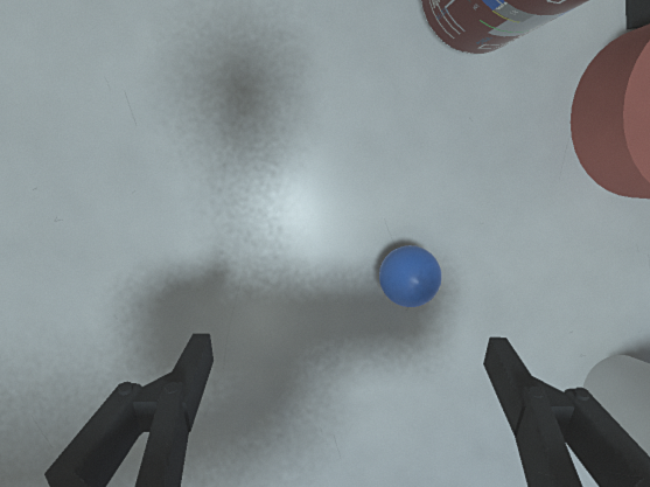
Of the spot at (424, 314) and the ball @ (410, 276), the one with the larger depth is the spot at (424, 314).
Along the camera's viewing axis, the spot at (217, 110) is 28.7 cm out.
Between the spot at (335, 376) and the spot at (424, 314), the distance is 7.6 cm.
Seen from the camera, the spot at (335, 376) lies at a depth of 32.3 cm.
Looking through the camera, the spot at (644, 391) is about 29.6 cm away.
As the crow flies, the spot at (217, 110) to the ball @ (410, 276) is 15.6 cm.
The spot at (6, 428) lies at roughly 30.0 cm from the camera.
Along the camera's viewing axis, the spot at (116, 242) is 29.1 cm out.
